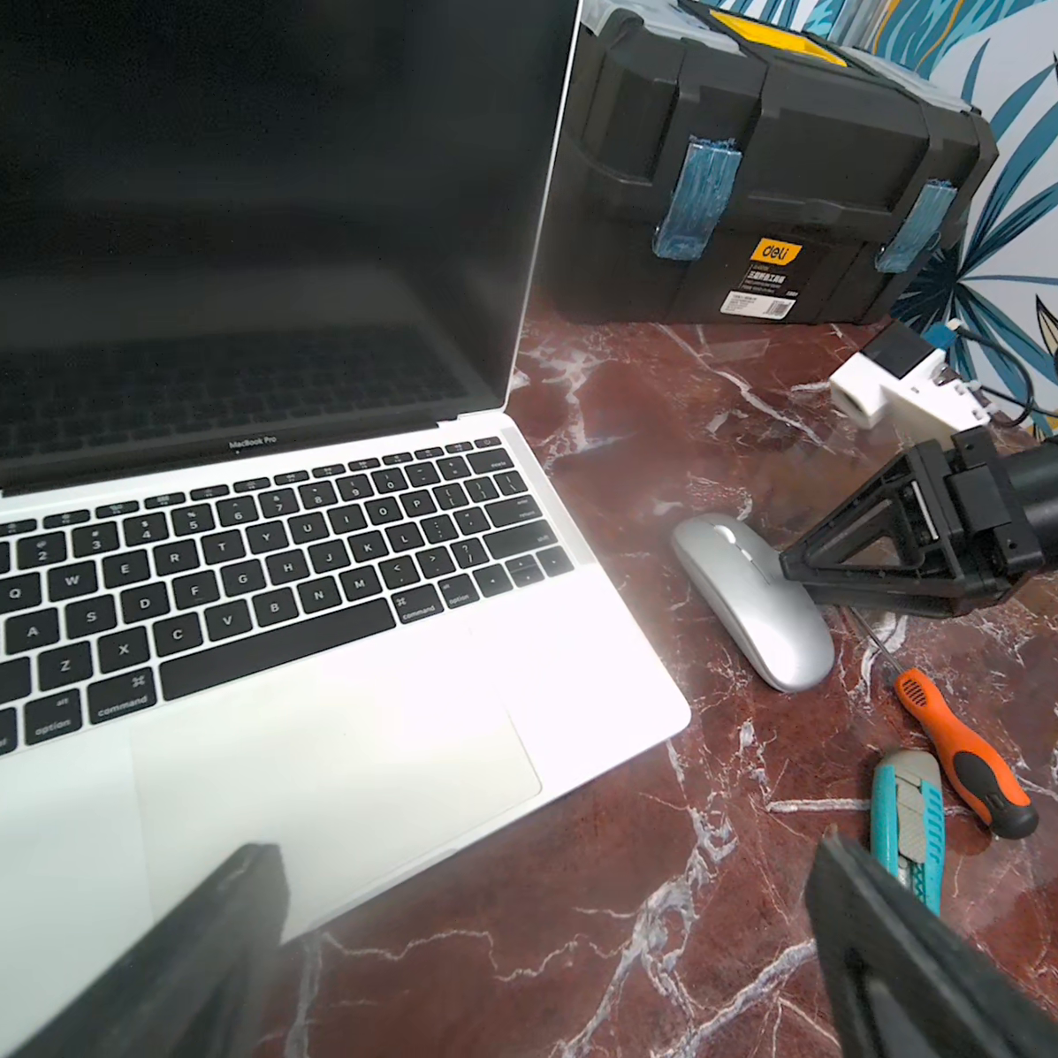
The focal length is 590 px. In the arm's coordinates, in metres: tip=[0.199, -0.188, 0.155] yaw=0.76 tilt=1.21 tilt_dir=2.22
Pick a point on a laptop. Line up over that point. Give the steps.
Laptop: pixel (117, 262)
Where the gripper would land: (420, 982)
Offset right in the image ~ -0.158 m
Offset up in the image ~ 0.198 m
Image right, in the arm's axes = (cos(yaw), sin(yaw)) = (cos(0.76), sin(0.76)) = (0.725, 0.689)
Image up, in the arm's axes = (-sin(yaw), cos(yaw)) = (-0.689, 0.725)
Move = offset right * image right + offset up * image up = -0.158 * (0.725, 0.689) + 0.198 * (-0.689, 0.725) = (-0.251, 0.035) m
Goal = tip + move = (0.199, -0.188) + (-0.251, 0.035) = (-0.052, -0.153) m
Length of the move = sqrt((-0.251)**2 + 0.035**2) = 0.253 m
Lined up to begin with (within 0.02 m)? 0.253 >= 0.02, so no
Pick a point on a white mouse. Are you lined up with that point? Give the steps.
White mouse: pixel (765, 609)
Where the gripper would land: (420, 982)
Offset right in the image ~ 0.163 m
Offset up in the image ~ 0.158 m
Image right, in the arm's axes = (cos(yaw), sin(yaw)) = (cos(0.76), sin(0.76)) = (0.725, 0.689)
Image up, in the arm's axes = (-sin(yaw), cos(yaw)) = (-0.689, 0.725)
Move = offset right * image right + offset up * image up = 0.163 * (0.725, 0.689) + 0.158 * (-0.689, 0.725) = (0.009, 0.227) m
Goal = tip + move = (0.199, -0.188) + (0.009, 0.227) = (0.208, 0.039) m
Length of the move = sqrt(0.009**2 + 0.227**2) = 0.227 m
Lined up (within 0.02 m)? 0.227 >= 0.02, so no
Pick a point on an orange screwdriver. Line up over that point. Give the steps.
Orange screwdriver: pixel (978, 771)
Where the gripper would land: (420, 982)
Offset right in the image ~ 0.263 m
Offset up in the image ~ 0.085 m
Image right, in the arm's axes = (cos(yaw), sin(yaw)) = (cos(0.76), sin(0.76)) = (0.725, 0.689)
Image up, in the arm's axes = (-sin(yaw), cos(yaw)) = (-0.689, 0.725)
Move = offset right * image right + offset up * image up = 0.263 * (0.725, 0.689) + 0.085 * (-0.689, 0.725) = (0.132, 0.243) m
Goal = tip + move = (0.199, -0.188) + (0.132, 0.243) = (0.331, 0.055) m
Length of the move = sqrt(0.132**2 + 0.243**2) = 0.277 m
Lined up to begin with (within 0.02 m)? 0.277 >= 0.02, so no
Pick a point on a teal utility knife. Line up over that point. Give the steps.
Teal utility knife: pixel (907, 804)
Where the gripper would land: (420, 982)
Offset right in the image ~ 0.216 m
Offset up in the image ~ 0.068 m
Image right, in the arm's axes = (cos(yaw), sin(yaw)) = (cos(0.76), sin(0.76)) = (0.725, 0.689)
Image up, in the arm's axes = (-sin(yaw), cos(yaw)) = (-0.689, 0.725)
Move = offset right * image right + offset up * image up = 0.216 * (0.725, 0.689) + 0.068 * (-0.689, 0.725) = (0.110, 0.198) m
Goal = tip + move = (0.199, -0.188) + (0.110, 0.198) = (0.309, 0.010) m
Length of the move = sqrt(0.110**2 + 0.198**2) = 0.227 m
Lined up to begin with (within 0.02 m)? 0.227 >= 0.02, so no
